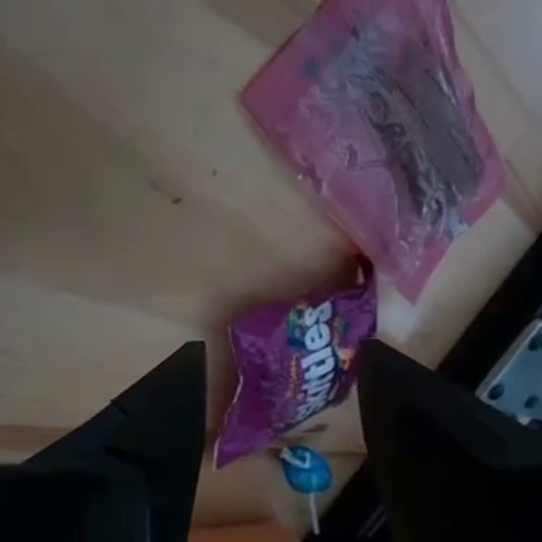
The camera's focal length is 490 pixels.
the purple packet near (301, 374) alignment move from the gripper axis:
right by 1.5 centimeters, down by 3.7 centimeters
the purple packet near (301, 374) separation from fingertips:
6.6 centimeters
